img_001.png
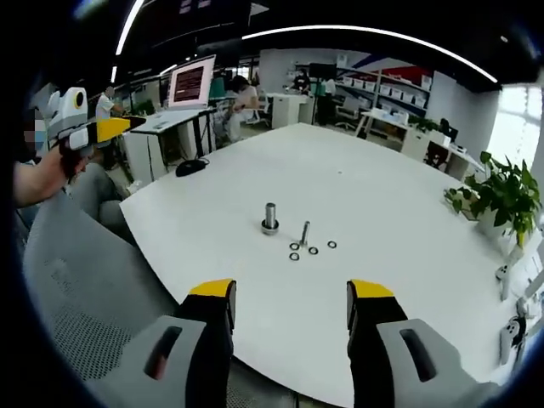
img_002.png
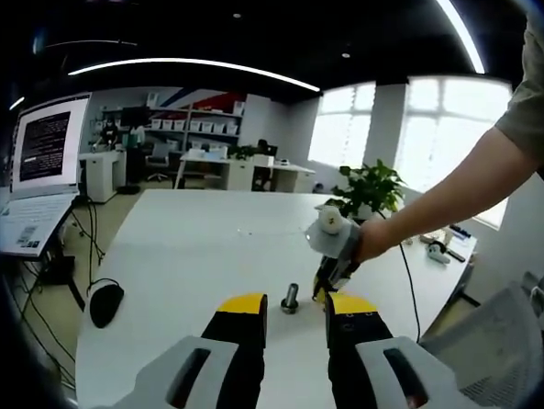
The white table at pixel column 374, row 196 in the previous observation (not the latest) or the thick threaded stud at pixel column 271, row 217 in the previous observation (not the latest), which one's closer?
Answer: the thick threaded stud
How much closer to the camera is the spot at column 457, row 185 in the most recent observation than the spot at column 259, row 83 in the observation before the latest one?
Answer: 509.0 cm
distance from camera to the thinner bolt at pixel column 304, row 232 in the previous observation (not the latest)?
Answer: 32.8 cm
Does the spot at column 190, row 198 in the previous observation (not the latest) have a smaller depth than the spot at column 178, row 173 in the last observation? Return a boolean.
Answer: true
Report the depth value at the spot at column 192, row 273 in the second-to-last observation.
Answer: 26.9 cm
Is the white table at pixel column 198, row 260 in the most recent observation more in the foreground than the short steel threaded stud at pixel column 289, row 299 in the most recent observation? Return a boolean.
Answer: false
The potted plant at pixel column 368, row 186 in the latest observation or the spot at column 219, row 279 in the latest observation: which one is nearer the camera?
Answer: the spot at column 219, row 279 in the latest observation
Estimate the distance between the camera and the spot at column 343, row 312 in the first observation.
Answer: 23.8 cm
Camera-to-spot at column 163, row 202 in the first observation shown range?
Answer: 41.7 cm
